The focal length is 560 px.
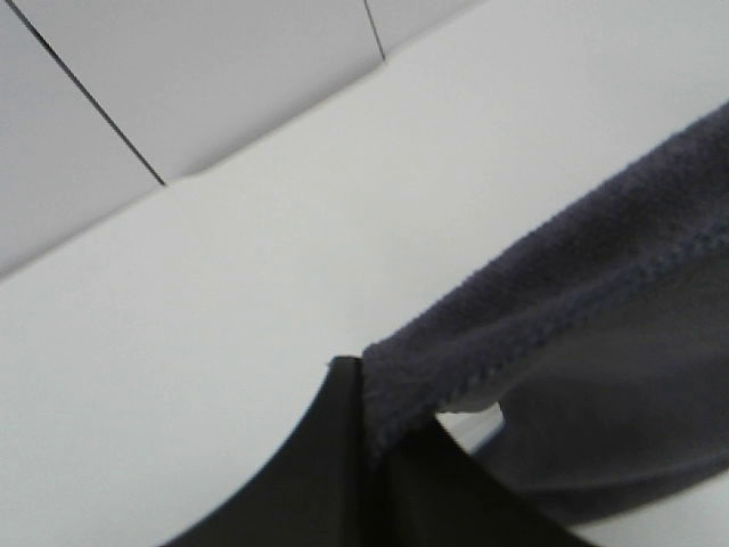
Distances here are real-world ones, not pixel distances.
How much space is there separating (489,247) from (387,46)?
423 mm

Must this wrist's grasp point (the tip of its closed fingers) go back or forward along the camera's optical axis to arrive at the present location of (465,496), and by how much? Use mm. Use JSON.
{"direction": "back", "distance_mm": 52}

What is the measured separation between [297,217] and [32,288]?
1.360 feet

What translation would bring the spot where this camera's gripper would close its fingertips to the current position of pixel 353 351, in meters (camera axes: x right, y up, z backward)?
(-0.009, -0.073, -0.449)

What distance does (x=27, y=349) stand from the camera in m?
0.738

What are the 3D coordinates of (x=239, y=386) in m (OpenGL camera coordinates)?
(-0.128, -0.145, -0.590)

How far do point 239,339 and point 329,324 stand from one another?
0.108m

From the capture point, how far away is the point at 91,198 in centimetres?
81.5

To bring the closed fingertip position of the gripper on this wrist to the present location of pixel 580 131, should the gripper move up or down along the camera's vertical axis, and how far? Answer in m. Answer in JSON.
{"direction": "up", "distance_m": 0.167}

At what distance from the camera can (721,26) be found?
68.4 cm

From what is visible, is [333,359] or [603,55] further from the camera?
[603,55]

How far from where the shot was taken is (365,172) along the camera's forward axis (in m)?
0.732

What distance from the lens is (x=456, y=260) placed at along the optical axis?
598mm

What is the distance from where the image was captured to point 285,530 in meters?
0.061

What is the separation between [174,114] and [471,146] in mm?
409

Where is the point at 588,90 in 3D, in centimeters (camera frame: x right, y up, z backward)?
(27.6, 19.3, -69.2)

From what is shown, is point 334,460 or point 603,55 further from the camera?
point 603,55

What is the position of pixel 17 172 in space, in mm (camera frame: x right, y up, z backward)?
(-456, 101, -751)

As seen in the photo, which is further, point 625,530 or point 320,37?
point 320,37

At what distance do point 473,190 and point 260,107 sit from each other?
1.193ft

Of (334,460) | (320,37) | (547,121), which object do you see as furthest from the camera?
(320,37)

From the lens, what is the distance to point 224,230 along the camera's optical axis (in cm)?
75.3

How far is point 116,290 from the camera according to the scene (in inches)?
29.61

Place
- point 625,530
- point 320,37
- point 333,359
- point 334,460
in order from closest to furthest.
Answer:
point 334,460 < point 625,530 < point 333,359 < point 320,37

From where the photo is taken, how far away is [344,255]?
65.5 centimetres

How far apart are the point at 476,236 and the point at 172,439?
381mm

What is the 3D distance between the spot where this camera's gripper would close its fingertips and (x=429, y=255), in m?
0.499
